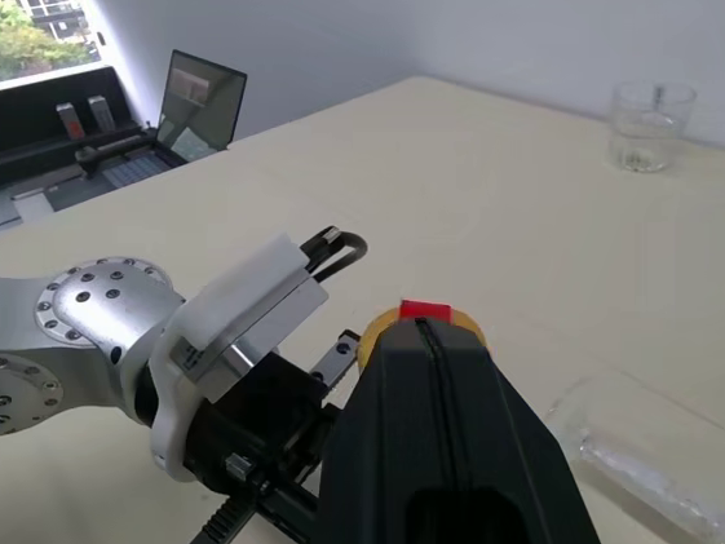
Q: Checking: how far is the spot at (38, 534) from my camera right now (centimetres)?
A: approximately 30.2 centimetres
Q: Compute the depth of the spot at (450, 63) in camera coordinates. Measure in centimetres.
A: approximately 81.7 centimetres
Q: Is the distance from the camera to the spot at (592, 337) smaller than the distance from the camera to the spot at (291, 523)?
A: no
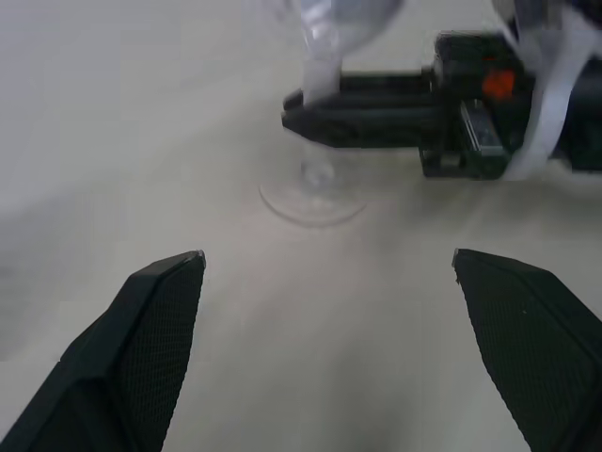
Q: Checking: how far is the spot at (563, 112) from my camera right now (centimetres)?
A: approximately 13.7 centimetres
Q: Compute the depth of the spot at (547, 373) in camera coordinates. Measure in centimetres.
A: approximately 6.6 centimetres
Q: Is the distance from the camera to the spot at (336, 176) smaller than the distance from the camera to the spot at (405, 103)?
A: no
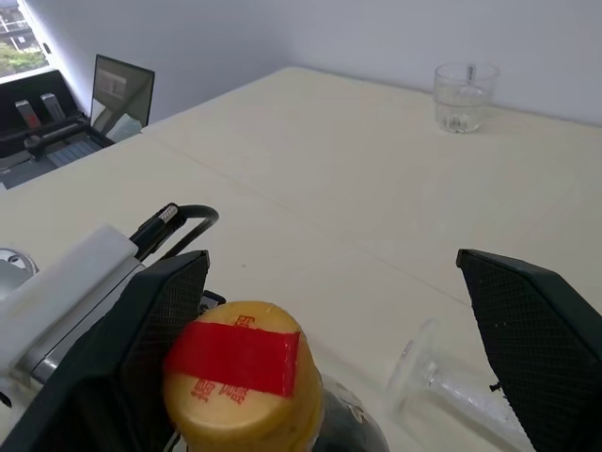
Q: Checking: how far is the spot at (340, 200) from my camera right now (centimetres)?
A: approximately 43.2 centimetres
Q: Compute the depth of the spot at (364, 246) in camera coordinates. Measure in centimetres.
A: approximately 37.1 centimetres
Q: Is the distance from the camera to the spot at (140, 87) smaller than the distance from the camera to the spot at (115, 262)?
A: no
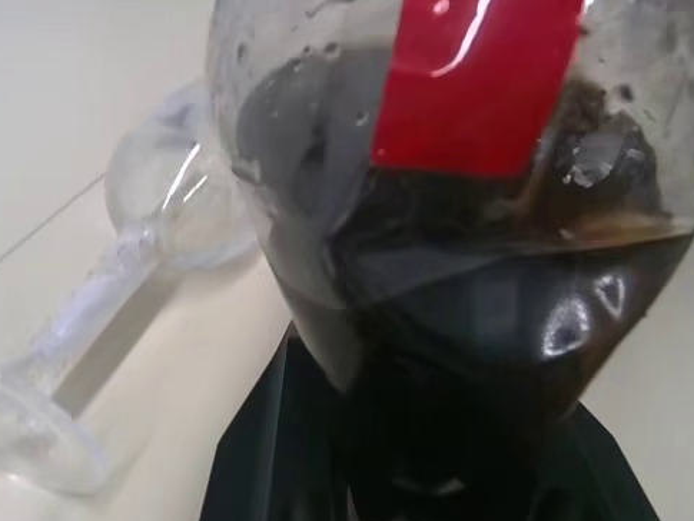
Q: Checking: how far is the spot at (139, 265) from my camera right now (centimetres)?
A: approximately 20.5 centimetres
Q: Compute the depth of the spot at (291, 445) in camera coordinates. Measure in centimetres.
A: approximately 6.2 centimetres
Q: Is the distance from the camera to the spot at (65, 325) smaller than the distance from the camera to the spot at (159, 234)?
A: yes
